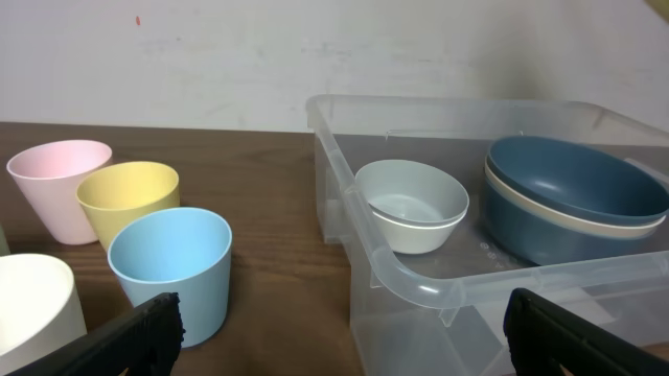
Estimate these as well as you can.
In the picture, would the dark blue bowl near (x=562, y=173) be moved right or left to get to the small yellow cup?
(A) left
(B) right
A

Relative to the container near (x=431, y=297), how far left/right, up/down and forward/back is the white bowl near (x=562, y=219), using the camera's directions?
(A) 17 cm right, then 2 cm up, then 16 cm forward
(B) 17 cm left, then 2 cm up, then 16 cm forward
A

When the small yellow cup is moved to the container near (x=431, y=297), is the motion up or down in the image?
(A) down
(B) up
A

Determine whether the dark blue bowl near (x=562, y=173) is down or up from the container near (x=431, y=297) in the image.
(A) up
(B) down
A

